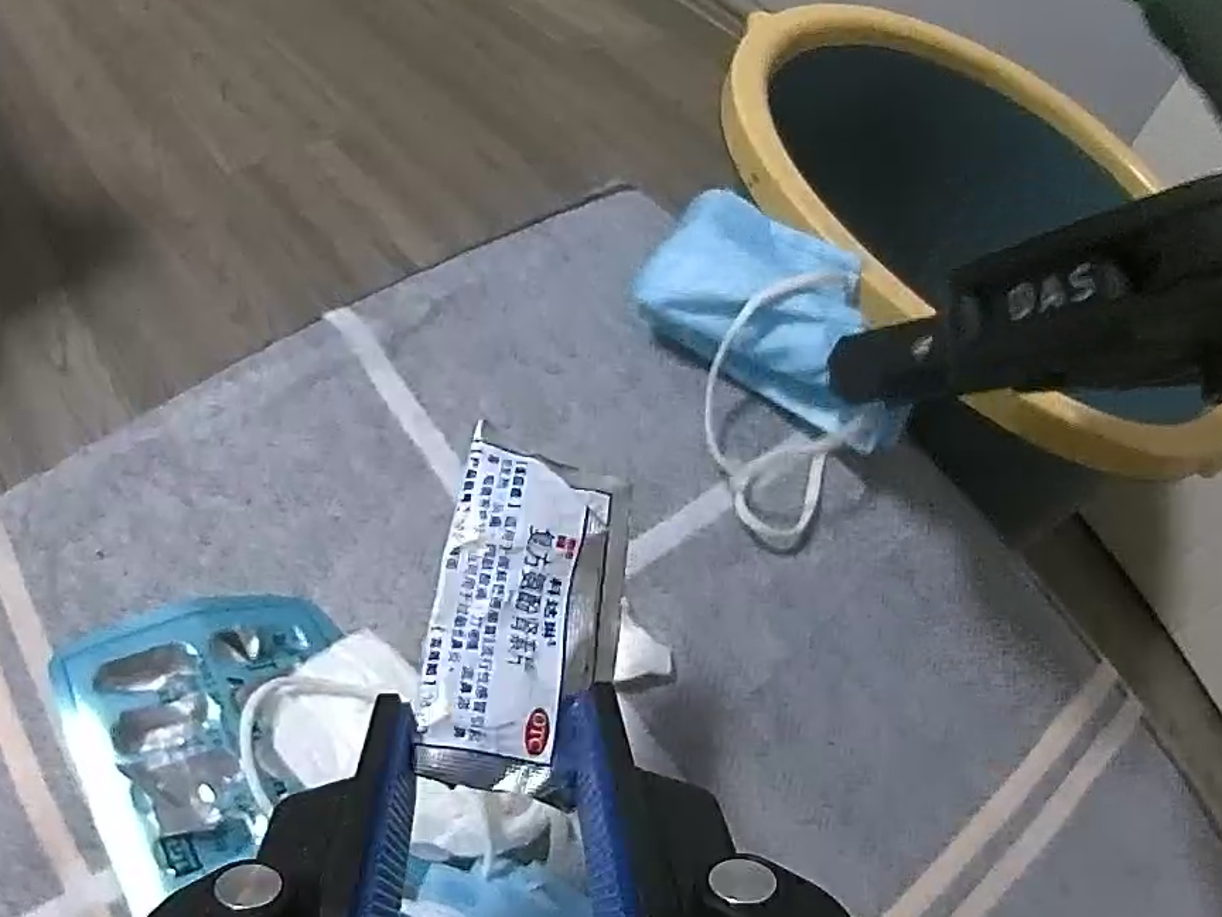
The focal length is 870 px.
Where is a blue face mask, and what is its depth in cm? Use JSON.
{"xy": [754, 296], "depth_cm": 23.4}
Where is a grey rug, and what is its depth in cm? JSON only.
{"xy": [895, 718], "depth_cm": 20.8}
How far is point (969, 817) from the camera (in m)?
0.20
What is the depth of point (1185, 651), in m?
0.49
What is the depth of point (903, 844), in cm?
19.2
